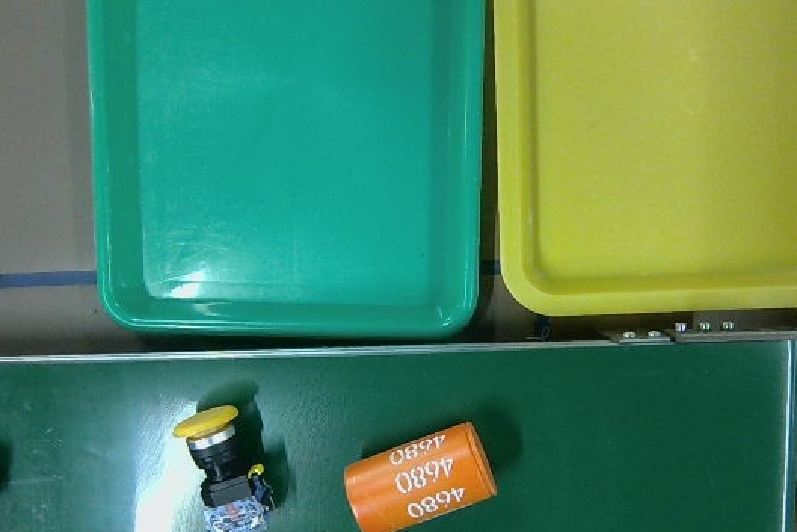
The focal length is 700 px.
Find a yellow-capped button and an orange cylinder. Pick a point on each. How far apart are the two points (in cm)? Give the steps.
Yellow-capped button: pixel (204, 422), depth ≈ 41.6 cm
Orange cylinder: pixel (432, 475), depth ≈ 40.6 cm
Offset across the image ≈ 13.8 cm
Depth offset = 41.6 - 40.6 = 1.0 cm
Straight-line distance = √(offset across the image² + depth offset²) = √(13.8² + 1.0²) = 13.8 cm
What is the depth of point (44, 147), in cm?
47.8
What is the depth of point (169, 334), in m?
0.493
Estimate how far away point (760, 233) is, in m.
0.477
